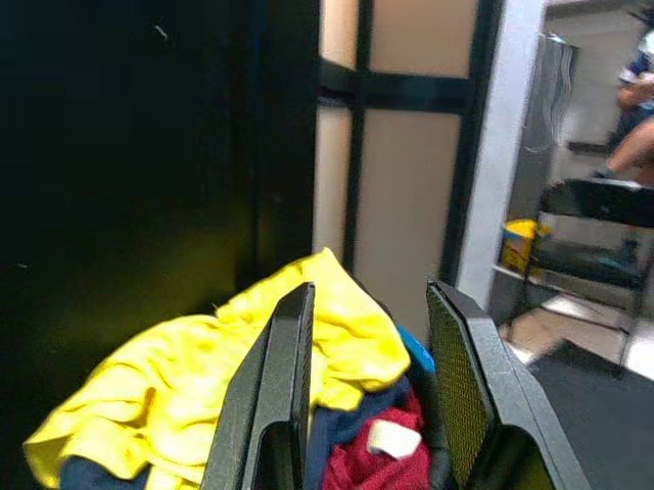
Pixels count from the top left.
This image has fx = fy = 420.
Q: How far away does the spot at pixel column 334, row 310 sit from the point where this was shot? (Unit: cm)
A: 41.1 centimetres
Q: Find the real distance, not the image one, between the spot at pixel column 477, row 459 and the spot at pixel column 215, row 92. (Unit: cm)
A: 42.1 centimetres
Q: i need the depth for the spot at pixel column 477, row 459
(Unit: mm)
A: 73 millimetres
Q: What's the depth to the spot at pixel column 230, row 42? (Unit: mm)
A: 418 millimetres
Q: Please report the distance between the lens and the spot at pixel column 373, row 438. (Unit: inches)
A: 13.0 inches
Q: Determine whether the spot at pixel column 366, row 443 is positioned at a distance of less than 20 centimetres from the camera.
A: no
